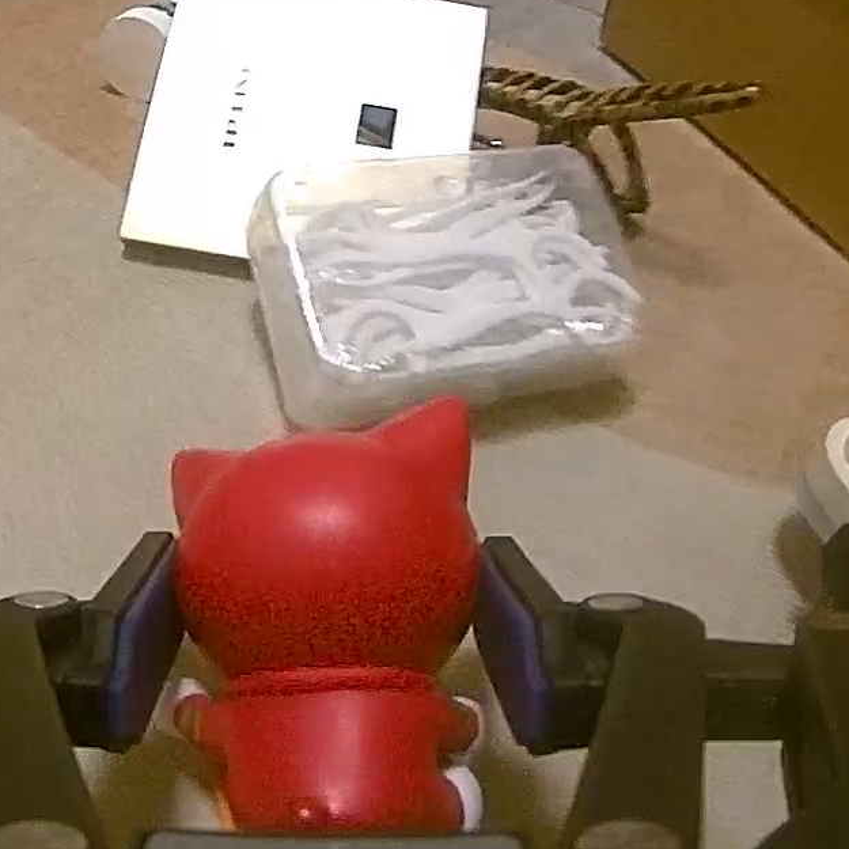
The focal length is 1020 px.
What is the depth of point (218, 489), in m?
0.140
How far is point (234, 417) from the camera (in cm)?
22.6
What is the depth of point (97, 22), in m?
0.380
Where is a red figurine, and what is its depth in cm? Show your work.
Pixel: (326, 550)
Endpoints: (184, 618), (470, 614)
Apparent span = √((470 - 184)² + (618 - 614)²) = 286 px
True span ≈ 3.9 cm
Distance from the camera = focal length · true span / apparent span = 1020 · 3.9 / 286 = 13.9 cm
